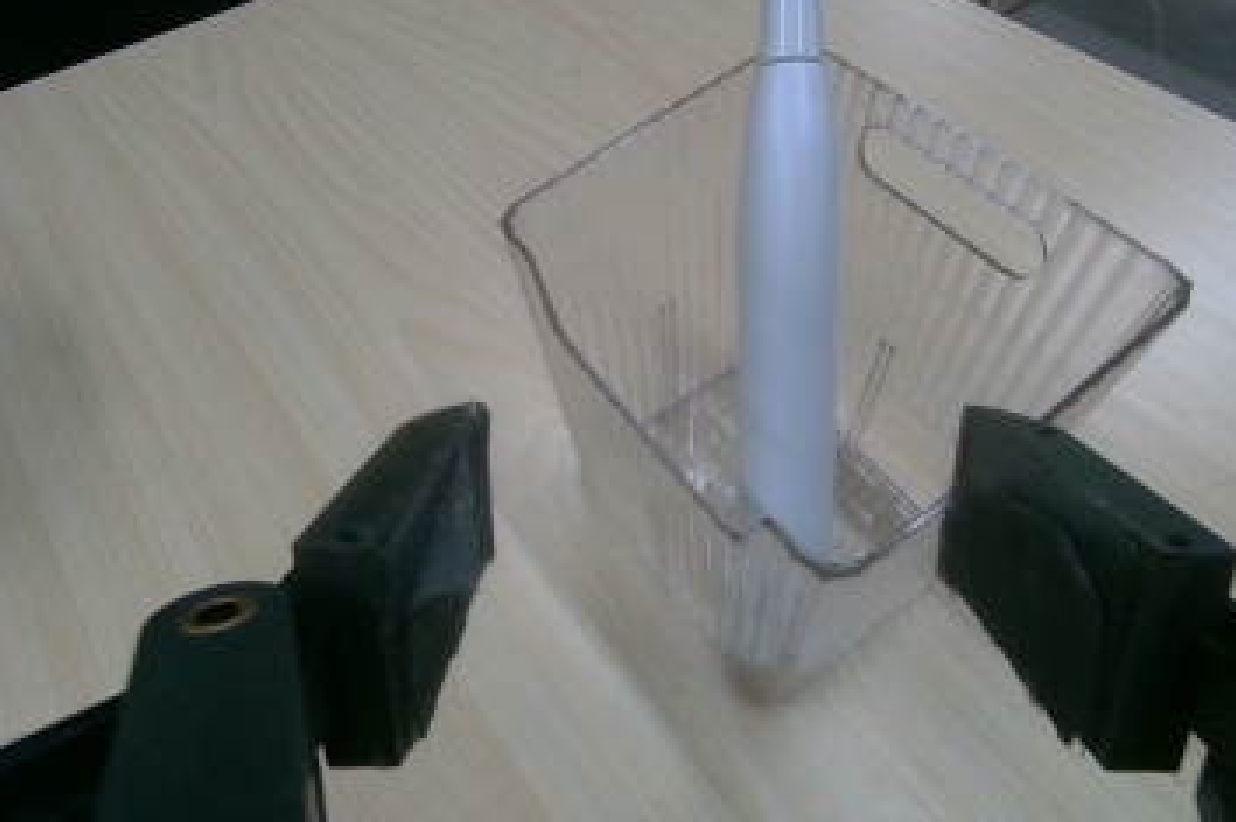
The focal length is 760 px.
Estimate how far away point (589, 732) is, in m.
0.206
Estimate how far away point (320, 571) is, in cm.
6.7
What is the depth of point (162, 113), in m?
0.374
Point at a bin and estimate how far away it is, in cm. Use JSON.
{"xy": [646, 278], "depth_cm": 21.1}
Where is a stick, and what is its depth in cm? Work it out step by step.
Pixel: (786, 316)
Edges: (740, 271), (838, 271)
Apparent size = 838 − 740 = 98 px
Actual size ≈ 2.2 cm
Depth = focal length × actual size / apparent size = 760 × 2.2 / 98 = 17.1 cm
